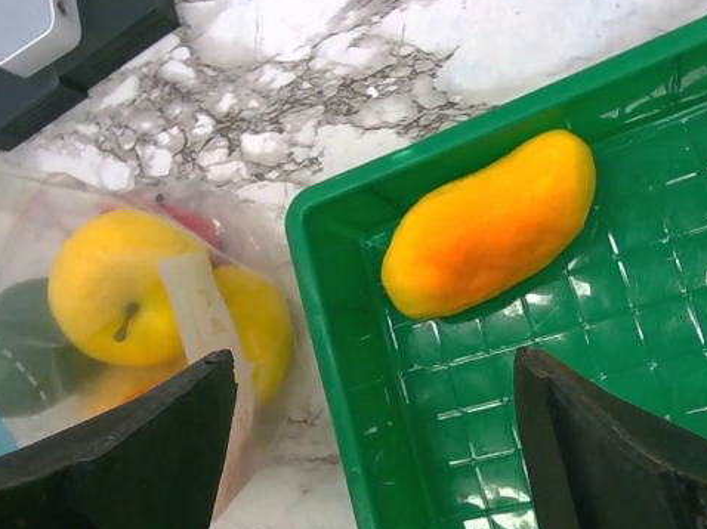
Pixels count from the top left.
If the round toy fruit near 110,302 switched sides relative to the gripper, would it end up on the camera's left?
no
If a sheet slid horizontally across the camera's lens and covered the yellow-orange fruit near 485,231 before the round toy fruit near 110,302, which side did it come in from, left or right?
right
